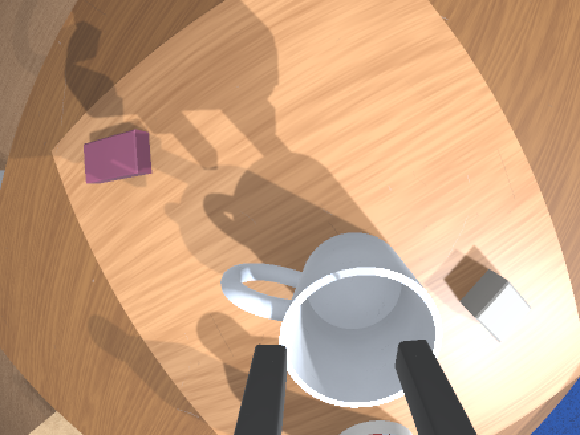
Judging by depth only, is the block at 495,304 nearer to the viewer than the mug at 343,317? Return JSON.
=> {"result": true}
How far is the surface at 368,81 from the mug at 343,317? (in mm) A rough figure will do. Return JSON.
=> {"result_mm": 149}
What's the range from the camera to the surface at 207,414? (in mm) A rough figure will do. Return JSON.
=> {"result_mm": 224}
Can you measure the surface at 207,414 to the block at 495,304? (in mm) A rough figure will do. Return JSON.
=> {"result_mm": 231}
